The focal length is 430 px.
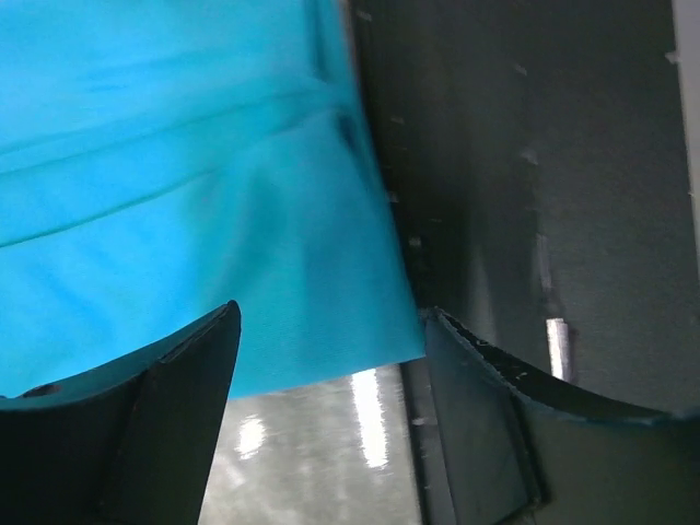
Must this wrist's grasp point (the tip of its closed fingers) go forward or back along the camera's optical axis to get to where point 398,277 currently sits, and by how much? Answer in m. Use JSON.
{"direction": "forward", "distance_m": 0.031}

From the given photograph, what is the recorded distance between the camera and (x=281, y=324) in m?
0.20

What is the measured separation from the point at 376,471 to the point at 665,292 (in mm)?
149

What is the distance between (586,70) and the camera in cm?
16.5

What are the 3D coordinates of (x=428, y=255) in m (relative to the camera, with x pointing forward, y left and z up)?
(0.189, -0.035, 0.004)

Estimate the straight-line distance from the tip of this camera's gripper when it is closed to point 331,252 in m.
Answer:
0.04

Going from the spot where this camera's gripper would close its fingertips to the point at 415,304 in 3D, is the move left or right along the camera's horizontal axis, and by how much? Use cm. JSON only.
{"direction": "right", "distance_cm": 3.5}

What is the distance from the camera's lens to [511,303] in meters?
0.18

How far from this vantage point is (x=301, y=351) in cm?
19.6

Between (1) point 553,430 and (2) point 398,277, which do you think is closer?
(1) point 553,430

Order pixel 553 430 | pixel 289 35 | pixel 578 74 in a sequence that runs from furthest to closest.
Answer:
1. pixel 289 35
2. pixel 578 74
3. pixel 553 430

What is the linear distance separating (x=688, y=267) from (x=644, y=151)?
4.8 cm

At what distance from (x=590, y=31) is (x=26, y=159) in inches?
10.76

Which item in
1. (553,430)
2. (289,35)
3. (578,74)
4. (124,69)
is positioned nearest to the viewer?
(553,430)

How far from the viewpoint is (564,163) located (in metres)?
0.17

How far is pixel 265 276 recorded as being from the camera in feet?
0.65

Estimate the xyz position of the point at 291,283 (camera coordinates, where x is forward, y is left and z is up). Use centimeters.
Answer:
(19.4, 2.6, -0.8)

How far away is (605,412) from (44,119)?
27.3cm

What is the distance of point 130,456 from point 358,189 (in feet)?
0.42

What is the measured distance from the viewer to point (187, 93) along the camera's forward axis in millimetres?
201

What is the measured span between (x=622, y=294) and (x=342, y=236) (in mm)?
116

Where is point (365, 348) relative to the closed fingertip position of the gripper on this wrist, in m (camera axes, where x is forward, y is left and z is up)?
(0.039, -0.014, -0.019)

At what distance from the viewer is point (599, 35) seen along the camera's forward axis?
0.16 metres

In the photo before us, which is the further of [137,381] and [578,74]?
[578,74]

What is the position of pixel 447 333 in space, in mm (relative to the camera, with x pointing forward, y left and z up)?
(118, -27, -19)

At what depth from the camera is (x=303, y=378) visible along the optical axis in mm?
198
